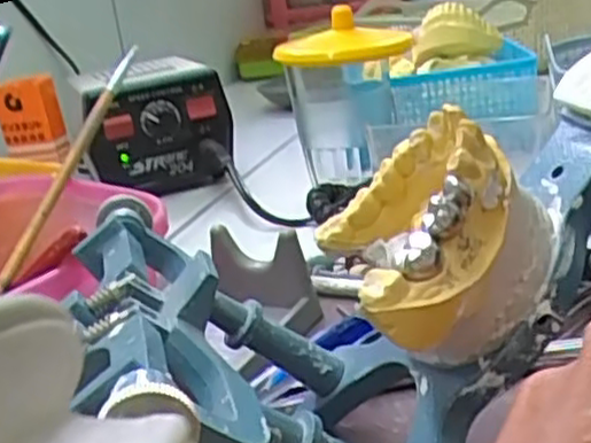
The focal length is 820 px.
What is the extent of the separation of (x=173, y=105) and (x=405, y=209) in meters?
0.356

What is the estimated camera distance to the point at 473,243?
0.200 meters

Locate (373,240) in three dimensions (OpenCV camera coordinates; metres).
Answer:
(0.023, 0.006, 0.241)

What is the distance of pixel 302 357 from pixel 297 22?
91.5 centimetres

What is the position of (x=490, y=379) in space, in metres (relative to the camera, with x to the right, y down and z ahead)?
(0.050, 0.041, 0.212)

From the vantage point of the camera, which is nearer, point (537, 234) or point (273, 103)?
point (537, 234)

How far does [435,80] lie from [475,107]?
3.2cm

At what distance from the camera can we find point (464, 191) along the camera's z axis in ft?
0.654

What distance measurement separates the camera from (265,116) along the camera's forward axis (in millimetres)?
839

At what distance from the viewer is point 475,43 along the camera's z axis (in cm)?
59.5

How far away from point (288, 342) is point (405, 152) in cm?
7.3

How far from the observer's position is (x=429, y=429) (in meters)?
0.216

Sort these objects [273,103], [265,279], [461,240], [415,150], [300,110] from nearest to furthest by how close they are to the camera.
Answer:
[461,240] < [415,150] < [265,279] < [300,110] < [273,103]

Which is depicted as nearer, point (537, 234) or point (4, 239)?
point (537, 234)

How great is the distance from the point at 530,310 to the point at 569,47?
0.280m

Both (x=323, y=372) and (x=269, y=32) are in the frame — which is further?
(x=269, y=32)

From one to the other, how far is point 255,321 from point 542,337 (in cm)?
8.7

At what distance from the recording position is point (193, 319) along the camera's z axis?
0.676 feet

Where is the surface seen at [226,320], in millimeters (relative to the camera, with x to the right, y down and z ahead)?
(-22, 31, 256)

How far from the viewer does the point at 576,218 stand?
0.715ft

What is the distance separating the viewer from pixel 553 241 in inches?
8.39

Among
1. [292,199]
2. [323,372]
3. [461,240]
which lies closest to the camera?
[461,240]

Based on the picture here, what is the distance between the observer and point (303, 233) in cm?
48.8
